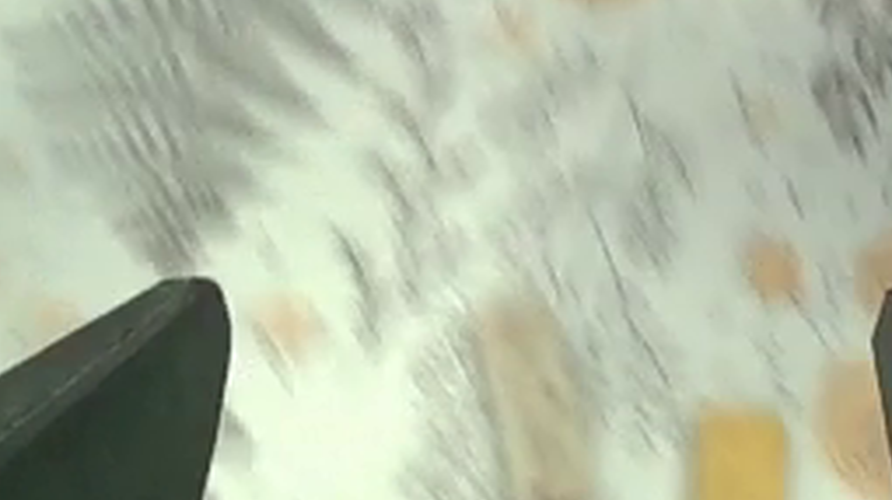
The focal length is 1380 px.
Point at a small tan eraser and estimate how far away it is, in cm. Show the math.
Position in the image: (739, 484)
Edge pixels: (694, 475), (785, 475)
Span in the image = 785 - 694 = 91 px
True span ≈ 2.3 cm
Depth = focal length · true span / span in the image = 1380 · 2.3 / 91 = 34.9 cm
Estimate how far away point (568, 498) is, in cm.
33.5
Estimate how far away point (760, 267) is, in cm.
38.0
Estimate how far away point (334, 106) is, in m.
0.388
